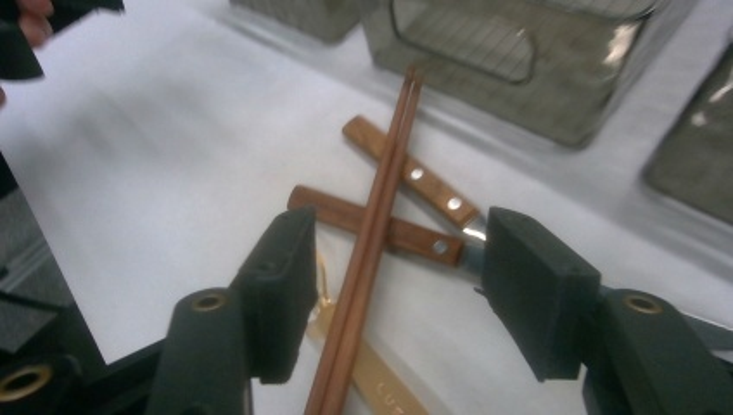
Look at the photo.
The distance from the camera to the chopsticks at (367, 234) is 18.2cm.
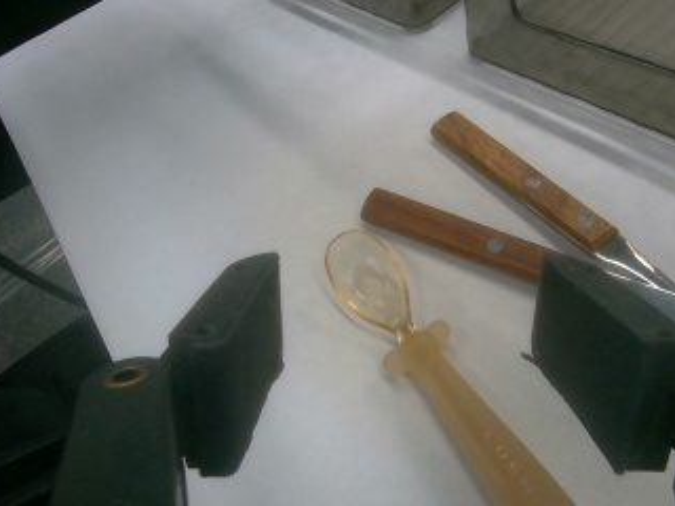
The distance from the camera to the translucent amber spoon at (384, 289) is 18.8cm.
